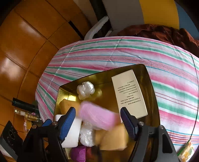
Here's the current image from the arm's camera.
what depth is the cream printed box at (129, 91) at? Approximately 133 mm.
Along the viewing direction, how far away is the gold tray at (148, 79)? Approximately 130 mm.
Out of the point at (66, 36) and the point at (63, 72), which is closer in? The point at (63, 72).
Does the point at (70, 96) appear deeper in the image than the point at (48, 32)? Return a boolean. False
